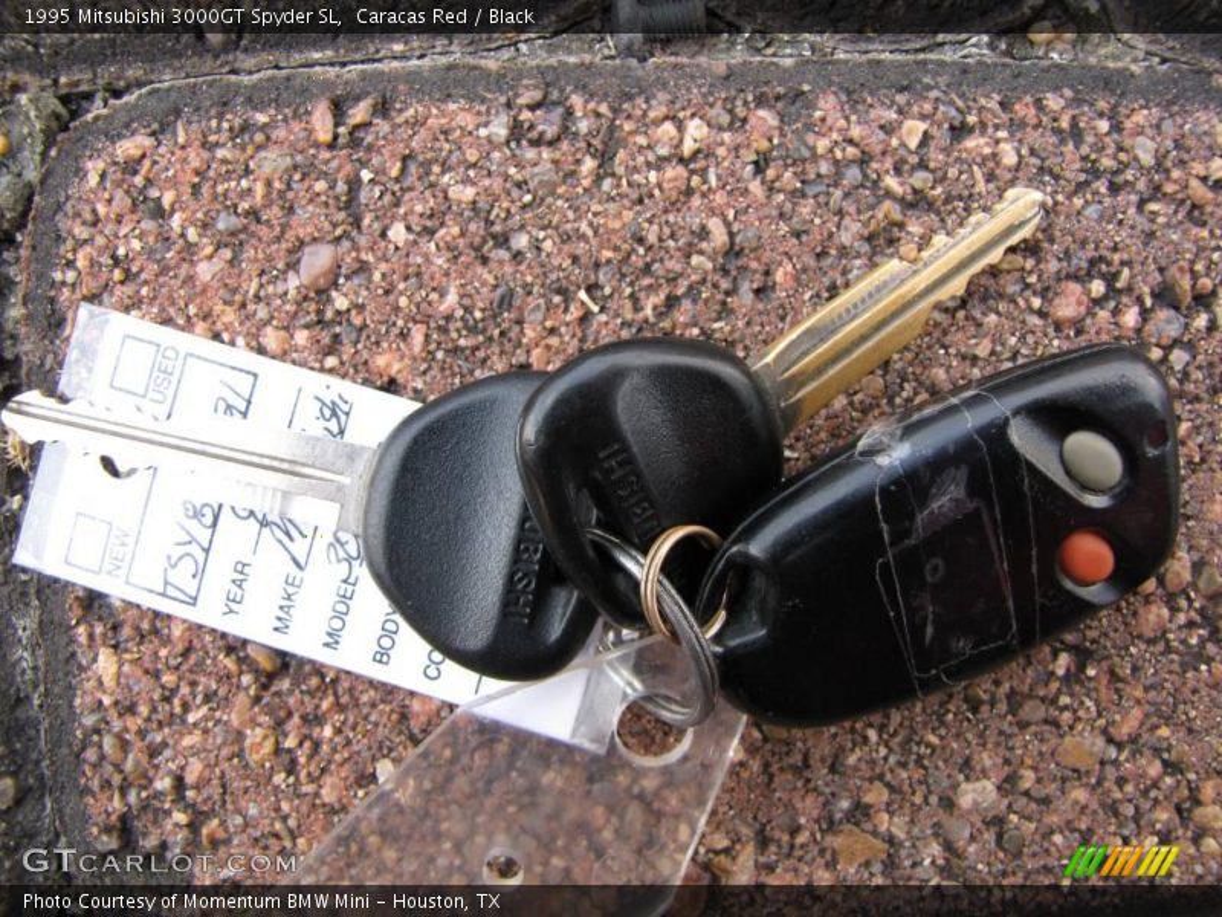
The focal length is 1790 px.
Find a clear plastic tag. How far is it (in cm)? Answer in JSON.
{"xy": [544, 797], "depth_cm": 23.9}
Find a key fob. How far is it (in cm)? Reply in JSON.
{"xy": [952, 537], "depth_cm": 22.2}
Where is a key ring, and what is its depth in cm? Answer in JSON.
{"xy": [680, 630], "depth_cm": 21.6}
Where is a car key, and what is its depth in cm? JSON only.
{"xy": [720, 408], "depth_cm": 22.4}
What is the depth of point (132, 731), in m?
0.256
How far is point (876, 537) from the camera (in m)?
0.221
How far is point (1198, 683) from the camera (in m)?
0.245
